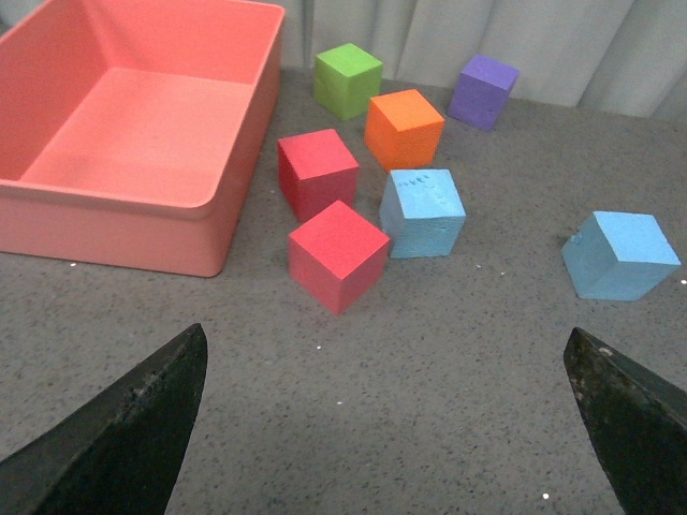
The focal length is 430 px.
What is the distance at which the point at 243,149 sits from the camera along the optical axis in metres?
0.380

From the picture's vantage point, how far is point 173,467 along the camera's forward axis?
0.085 m

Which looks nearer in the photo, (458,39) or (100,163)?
(100,163)

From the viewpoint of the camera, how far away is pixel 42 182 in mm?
429

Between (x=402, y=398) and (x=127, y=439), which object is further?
(x=402, y=398)

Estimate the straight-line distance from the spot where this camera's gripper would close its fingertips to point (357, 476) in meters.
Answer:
0.228

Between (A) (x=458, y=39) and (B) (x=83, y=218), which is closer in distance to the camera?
(B) (x=83, y=218)

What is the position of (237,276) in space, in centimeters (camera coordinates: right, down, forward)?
(-9.3, 1.1, 38.0)

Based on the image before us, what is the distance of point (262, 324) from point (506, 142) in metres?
0.393

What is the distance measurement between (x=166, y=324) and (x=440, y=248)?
25.0cm

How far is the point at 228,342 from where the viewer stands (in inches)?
13.44

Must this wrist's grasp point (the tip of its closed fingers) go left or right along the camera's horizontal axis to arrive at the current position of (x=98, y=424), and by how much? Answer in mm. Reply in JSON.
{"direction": "left", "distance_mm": 49}

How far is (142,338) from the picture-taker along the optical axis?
1.102 feet

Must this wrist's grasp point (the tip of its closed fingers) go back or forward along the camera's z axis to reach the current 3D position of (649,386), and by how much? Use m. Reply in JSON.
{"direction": "back", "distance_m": 0.025}

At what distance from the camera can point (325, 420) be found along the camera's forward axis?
12.27 inches

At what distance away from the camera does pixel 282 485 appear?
0.283m

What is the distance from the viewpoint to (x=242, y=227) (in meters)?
0.415

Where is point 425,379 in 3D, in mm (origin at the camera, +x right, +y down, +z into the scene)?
(65, 91, 339)

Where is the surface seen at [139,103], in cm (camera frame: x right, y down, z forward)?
(-24.9, -19.6, 52.0)

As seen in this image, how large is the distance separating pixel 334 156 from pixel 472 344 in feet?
0.694

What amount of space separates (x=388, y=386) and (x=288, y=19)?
1.639 ft

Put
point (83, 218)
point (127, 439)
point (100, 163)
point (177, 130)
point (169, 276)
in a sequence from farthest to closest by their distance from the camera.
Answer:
point (177, 130)
point (100, 163)
point (169, 276)
point (83, 218)
point (127, 439)

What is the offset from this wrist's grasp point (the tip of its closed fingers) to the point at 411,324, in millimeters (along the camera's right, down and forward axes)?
(49, 34, 267)

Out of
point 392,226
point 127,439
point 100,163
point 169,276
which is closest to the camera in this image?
point 127,439

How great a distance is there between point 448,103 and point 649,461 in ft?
1.897

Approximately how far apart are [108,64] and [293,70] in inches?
9.50

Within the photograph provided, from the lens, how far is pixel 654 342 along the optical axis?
0.384 m
